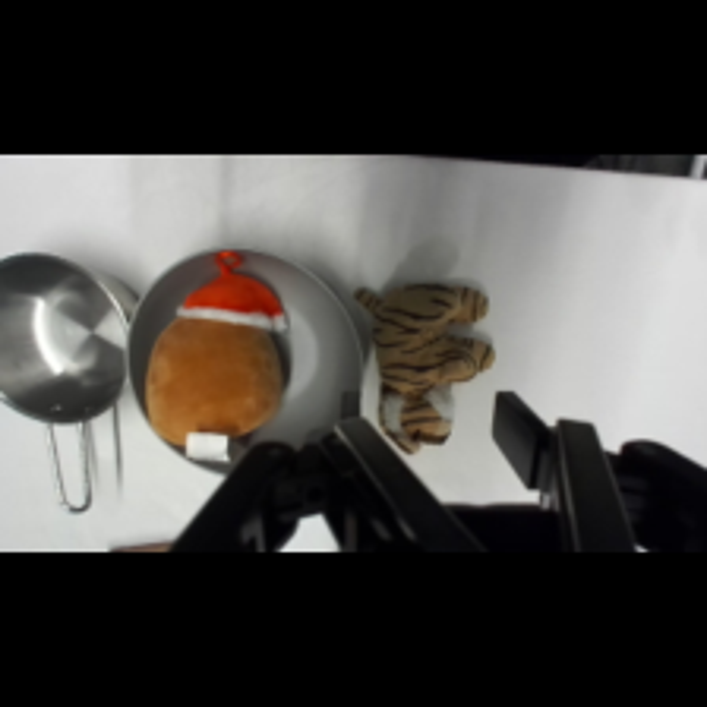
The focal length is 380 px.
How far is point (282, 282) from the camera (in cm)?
31.2
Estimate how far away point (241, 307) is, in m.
0.279
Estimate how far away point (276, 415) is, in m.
0.350
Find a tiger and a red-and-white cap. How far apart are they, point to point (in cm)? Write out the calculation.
Tiger: pixel (418, 358), depth ≈ 27.5 cm
Red-and-white cap: pixel (231, 298), depth ≈ 27.8 cm
Difference in the image plane ≈ 14.2 cm
Depth difference = 27.8 - 27.5 = 0.3 cm
Straight-line distance = √(difference in the image plane² + depth difference²) = √(14.2² + 0.3²) = 14.2 cm
